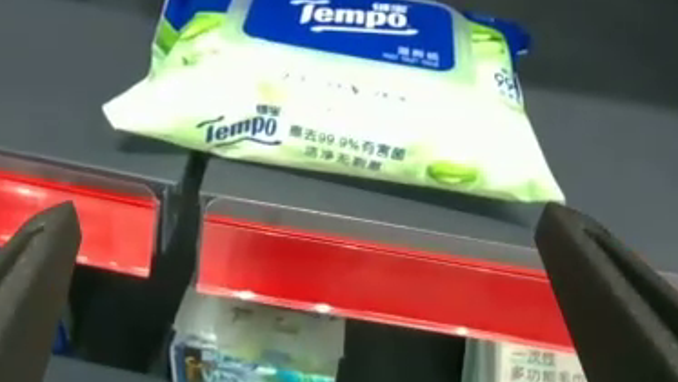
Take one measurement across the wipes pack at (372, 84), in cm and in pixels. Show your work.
True span: about 17.9 cm
Edges: (151, 51), (525, 108)
Span in pixels = sqrt((525 - 151)^2 + (108 - 51)^2) = 378 px
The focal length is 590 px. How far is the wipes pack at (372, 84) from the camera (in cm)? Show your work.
Depth = focal length * true span / span in pixels = 590 * 17.9 / 378 = 27.9 cm
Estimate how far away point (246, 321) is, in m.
0.477
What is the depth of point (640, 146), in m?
0.328
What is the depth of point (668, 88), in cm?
36.3
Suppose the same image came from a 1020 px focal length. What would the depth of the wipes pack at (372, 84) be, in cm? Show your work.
Depth = focal length * true span / span in pixels = 1020 * 17.9 / 378 = 48.3 cm
